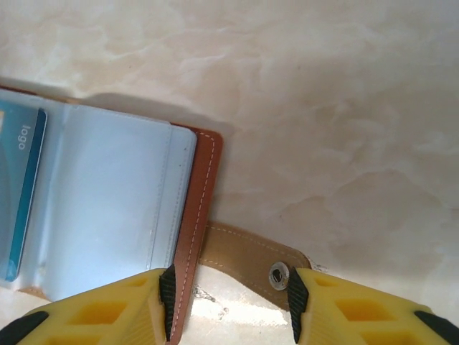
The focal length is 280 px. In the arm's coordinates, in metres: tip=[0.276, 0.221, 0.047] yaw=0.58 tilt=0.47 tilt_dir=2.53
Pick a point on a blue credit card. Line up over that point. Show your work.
Blue credit card: at (23, 123)
Spot straight below the gripper: (245, 250)
Error right in the picture ≈ -0.105 m
Error up in the picture ≈ 0.059 m
Picture right, in the arm's axes = (cos(yaw), sin(yaw)) = (cos(0.58), sin(0.58)) = (0.836, 0.548)
Picture up, in the arm's axes = (-sin(yaw), cos(yaw)) = (-0.548, 0.836)
Move = error right × picture right + error up × picture up = -0.105 × (0.836, 0.548) + 0.059 × (-0.548, 0.836) = (-0.120, -0.008) m
New position = tip + move = (0.276, 0.221) + (-0.120, -0.008) = (0.156, 0.213) m
Distance to move = √((-0.120)² + (-0.008)²) = 0.120 m
Lined up before the move (within 0.02 m)? 0.120 ≥ 0.02, so no
